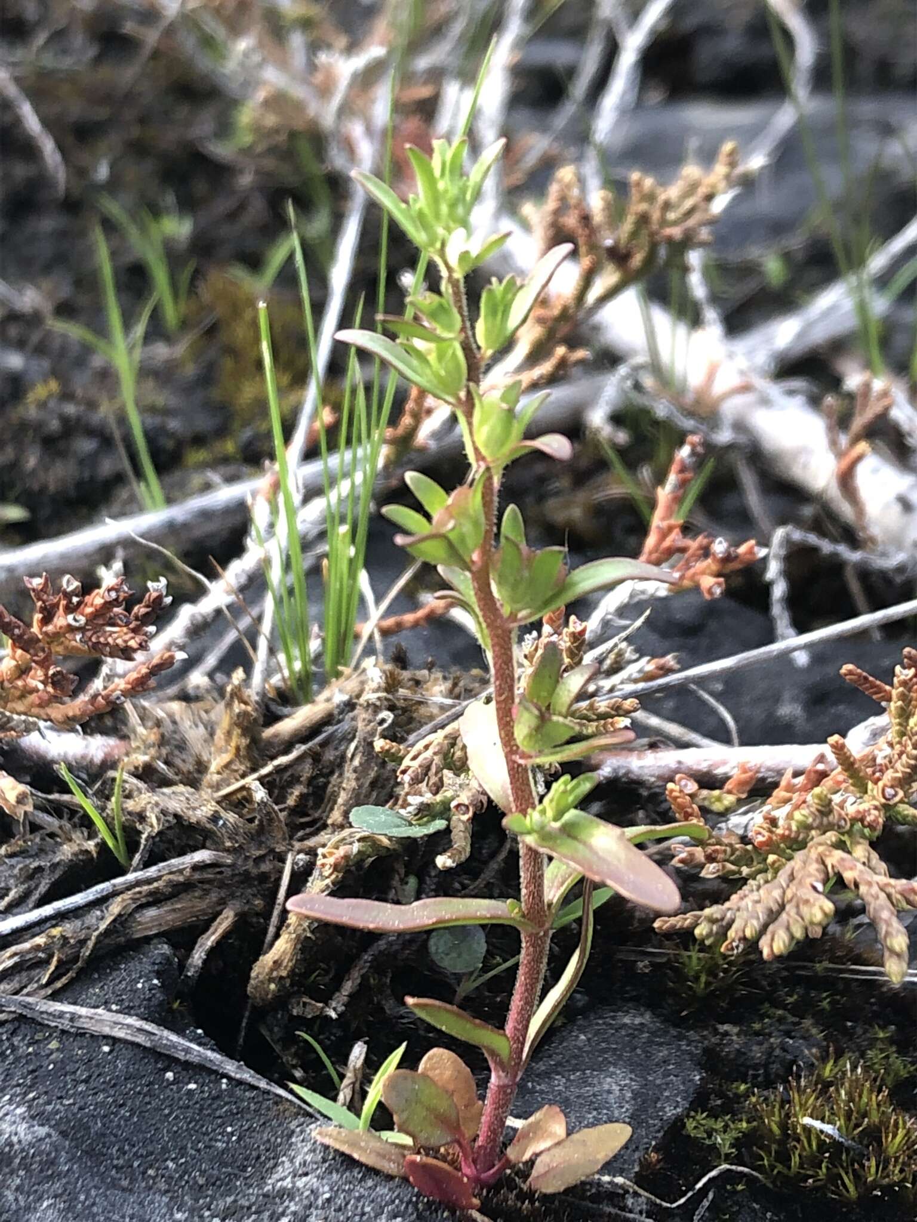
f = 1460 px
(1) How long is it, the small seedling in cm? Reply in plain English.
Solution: The physical length of the small seedling comes to roughly 9.3 centimeters.
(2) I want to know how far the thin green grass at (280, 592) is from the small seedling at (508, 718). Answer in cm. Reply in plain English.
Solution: A straight line from the thin green grass at (280, 592) to the small seedling at (508, 718) would be 5.4 centimeters long.
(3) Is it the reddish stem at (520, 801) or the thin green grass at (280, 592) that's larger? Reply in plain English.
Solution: The bigger of the two, the reddish stem at (520, 801) or the thin green grass at (280, 592), is the reddish stem.
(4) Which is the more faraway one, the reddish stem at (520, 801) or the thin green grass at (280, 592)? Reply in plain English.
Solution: From the camera's viewpoint, the farther of the reddish stem at (520, 801) and the thin green grass at (280, 592) is the thin green grass.
